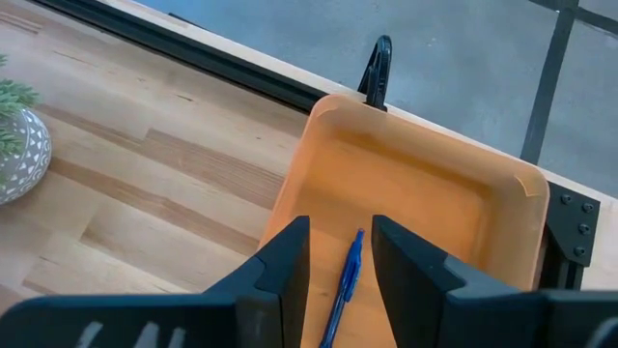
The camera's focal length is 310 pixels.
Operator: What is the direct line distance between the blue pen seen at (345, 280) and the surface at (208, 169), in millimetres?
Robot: About 157 mm.
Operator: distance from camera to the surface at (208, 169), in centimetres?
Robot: About 28.6 cm.
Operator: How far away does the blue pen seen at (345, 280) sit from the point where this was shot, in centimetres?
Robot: About 26.6 cm.
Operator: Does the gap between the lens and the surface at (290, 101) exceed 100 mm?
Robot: Yes.
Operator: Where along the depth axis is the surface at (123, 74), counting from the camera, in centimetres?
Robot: About 30.1 cm.
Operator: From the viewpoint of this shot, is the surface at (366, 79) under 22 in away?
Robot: Yes.
